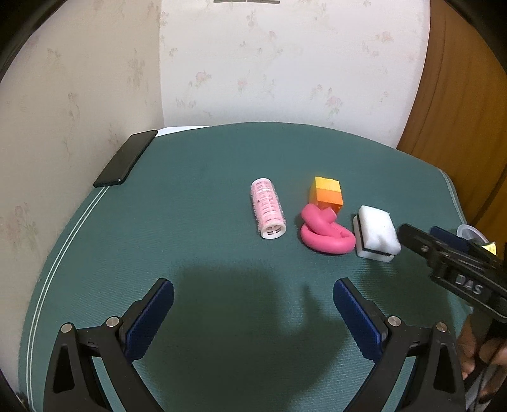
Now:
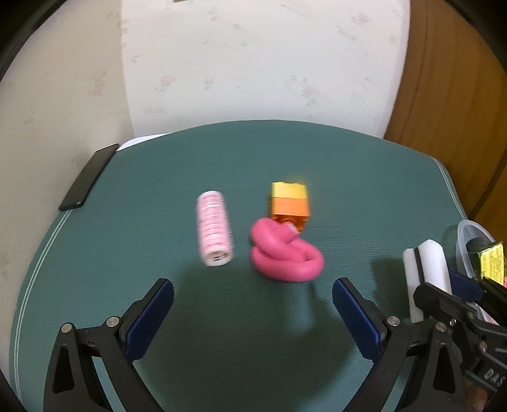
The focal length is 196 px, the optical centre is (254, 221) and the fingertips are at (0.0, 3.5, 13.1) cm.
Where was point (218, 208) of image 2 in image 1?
[271, 192]
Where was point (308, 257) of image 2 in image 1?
[344, 235]
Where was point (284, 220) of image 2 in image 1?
[323, 207]
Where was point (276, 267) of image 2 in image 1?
[321, 241]
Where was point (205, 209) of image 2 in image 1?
[261, 192]
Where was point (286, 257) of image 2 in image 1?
[329, 234]
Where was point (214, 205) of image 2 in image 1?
[268, 190]
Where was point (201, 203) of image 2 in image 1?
[256, 187]
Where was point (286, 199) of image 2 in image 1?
[325, 190]
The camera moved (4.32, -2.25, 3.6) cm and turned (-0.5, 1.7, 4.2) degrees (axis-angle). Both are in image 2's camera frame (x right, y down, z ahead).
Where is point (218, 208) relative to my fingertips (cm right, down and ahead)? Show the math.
In image 1: (271, 192)
Lens distortion: small
With the camera's turn undone = (271, 192) rotated by (0.5, -1.7, -4.2) degrees = (263, 189)
Shift in x = 263 − 218 = 45 px
Pixels from centre = 263 − 254 = 9 px
Depth = (focal length × move right − pixels from centre × move ahead) ÷ shift = (196 × 4.32 − 9 × 3.6) ÷ 45 = (846.72 − 32.4) ÷ 45 = 814.32 ÷ 45 = 18.1 cm
Right of the camera = (x − centre x) × depth ÷ focal length = (218 − 254) × 18.1 ÷ 196 = -3.3 cm
Down from the camera = (y − centre y) × depth ÷ focal length = (208 − 221) × 18.1 ÷ 196 = -1.2 cm
From the fingertips = (right, down, depth) − fingertips = (-3.3, -1.2, 18.1) − (0.0, 3.5, 13.1) = (-3.3, -4.7, 5.0) cm
If I closed now, would that point be between the fingertips? no
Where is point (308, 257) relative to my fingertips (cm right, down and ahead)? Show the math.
In image 1: (344, 235)
Lens distortion: too large to triangulate
Depth ≈ 15.3 cm
Right of the camera ≈ 4.4 cm
Down from the camera ≈ 2.9 cm
From the fingertips = (right, down, depth) − fingertips = (4.4, 2.9, 15.3) − (0.0, 3.5, 13.1) = (4.4, -0.6, 2.2) cm
If I closed now, would that point be between the fingertips? no
